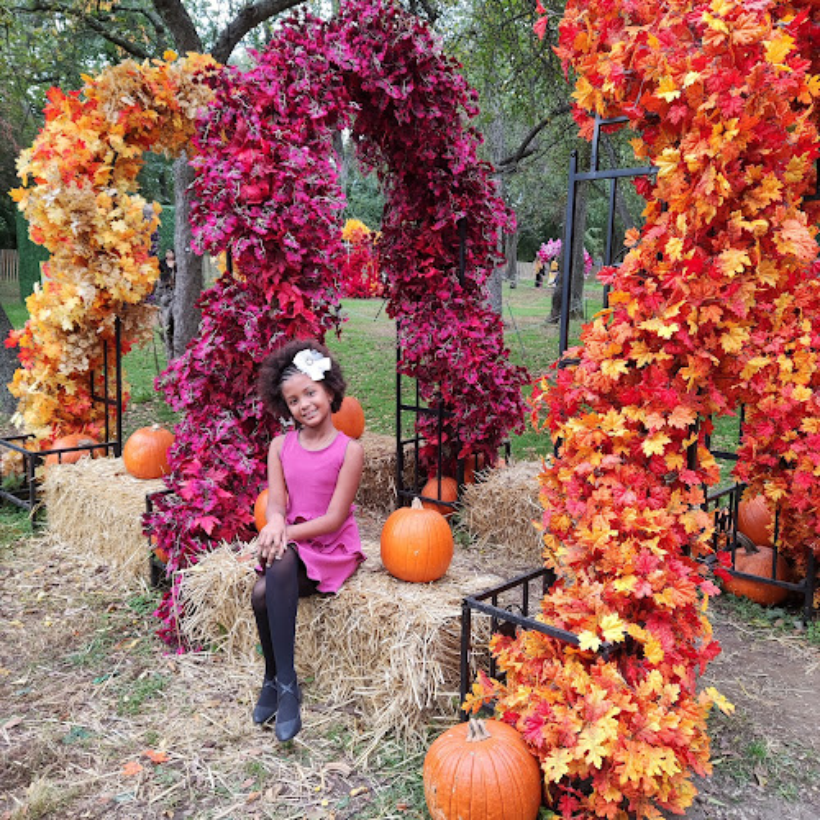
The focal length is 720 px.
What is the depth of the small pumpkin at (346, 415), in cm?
539.6
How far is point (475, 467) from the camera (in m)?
4.938
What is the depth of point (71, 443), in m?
5.246
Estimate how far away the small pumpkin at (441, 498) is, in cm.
490.2
